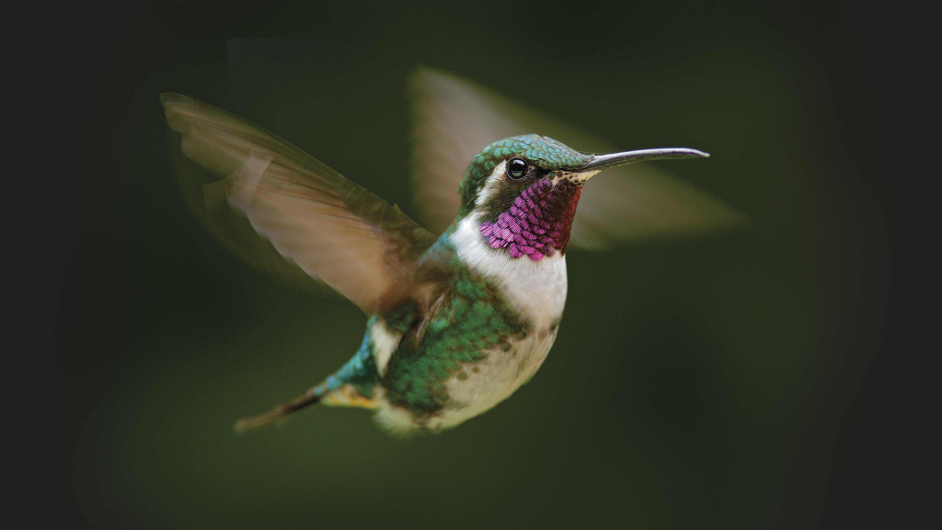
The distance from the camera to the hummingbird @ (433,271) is 14 cm.
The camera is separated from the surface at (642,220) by 15 cm.
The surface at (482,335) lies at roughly 14 cm from the camera.
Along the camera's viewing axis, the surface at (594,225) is 16 cm out.
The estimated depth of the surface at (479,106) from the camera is 16 cm.
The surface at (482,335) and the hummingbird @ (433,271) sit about 1 cm from each other.
